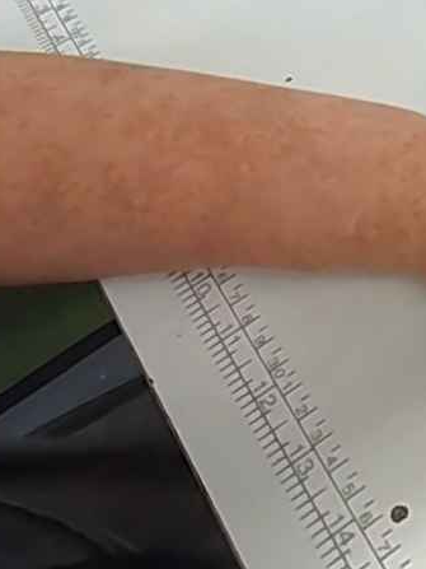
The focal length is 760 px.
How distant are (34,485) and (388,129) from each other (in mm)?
304

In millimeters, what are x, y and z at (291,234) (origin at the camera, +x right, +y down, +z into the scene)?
(26, -17, 254)

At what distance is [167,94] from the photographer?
261 mm

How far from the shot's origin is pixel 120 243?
27.1 cm

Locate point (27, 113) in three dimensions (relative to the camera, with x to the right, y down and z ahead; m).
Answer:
(-0.062, -0.058, 0.259)

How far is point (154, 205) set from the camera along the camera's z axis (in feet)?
0.851

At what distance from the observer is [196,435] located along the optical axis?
0.288m

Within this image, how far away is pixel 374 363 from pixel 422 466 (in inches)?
1.47

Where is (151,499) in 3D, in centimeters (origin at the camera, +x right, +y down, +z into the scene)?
(-3.1, 11.3, 46.1)

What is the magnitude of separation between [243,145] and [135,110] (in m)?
0.040

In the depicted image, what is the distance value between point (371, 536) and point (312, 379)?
0.053m

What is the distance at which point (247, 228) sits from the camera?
257 millimetres

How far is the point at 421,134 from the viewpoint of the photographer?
0.823 ft

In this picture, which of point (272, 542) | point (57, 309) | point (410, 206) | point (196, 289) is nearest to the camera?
point (410, 206)

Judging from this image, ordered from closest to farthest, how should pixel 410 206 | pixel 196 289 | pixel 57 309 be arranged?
1. pixel 410 206
2. pixel 196 289
3. pixel 57 309

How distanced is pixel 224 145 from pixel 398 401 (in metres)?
0.107

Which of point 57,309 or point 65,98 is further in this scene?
point 57,309

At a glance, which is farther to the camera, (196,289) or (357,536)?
(196,289)

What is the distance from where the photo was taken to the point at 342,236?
251 mm

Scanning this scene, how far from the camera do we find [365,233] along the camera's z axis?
248 millimetres

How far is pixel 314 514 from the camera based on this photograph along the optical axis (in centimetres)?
26.7

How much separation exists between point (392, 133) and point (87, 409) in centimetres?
36.0

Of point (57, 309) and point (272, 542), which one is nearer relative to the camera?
point (272, 542)
